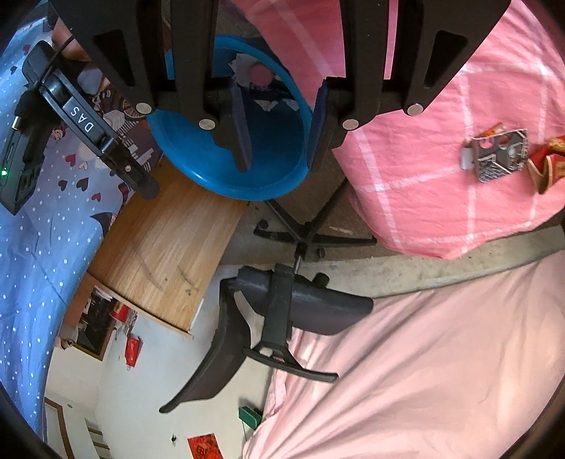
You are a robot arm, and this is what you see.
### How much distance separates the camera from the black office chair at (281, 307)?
480 mm

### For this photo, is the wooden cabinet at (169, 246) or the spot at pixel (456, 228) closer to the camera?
The spot at pixel (456, 228)

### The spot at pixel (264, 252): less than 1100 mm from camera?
No

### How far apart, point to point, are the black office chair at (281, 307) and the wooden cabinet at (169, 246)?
366 mm

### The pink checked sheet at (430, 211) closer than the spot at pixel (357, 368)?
Yes

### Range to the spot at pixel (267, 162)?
351 mm

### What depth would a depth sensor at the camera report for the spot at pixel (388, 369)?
683 mm

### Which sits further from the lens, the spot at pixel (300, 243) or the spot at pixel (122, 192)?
The spot at pixel (300, 243)

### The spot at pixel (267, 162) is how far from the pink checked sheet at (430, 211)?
258 mm

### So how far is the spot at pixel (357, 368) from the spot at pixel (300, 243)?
633 mm

